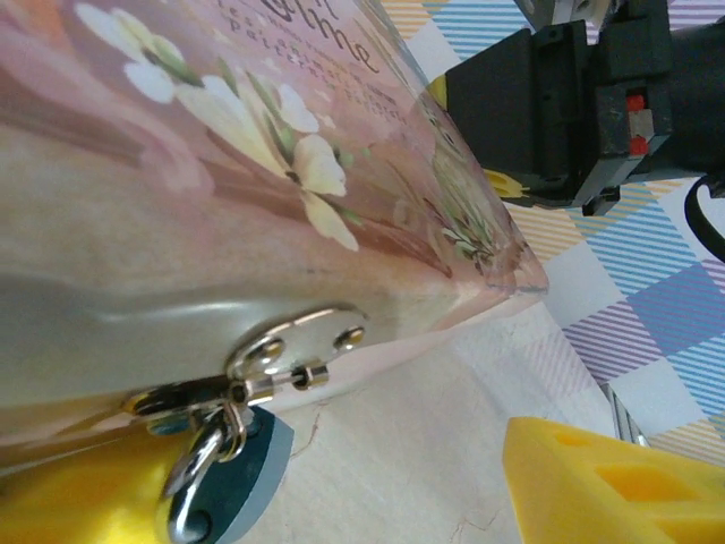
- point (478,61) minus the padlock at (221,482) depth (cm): 10
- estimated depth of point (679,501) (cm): 6
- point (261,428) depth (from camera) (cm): 8
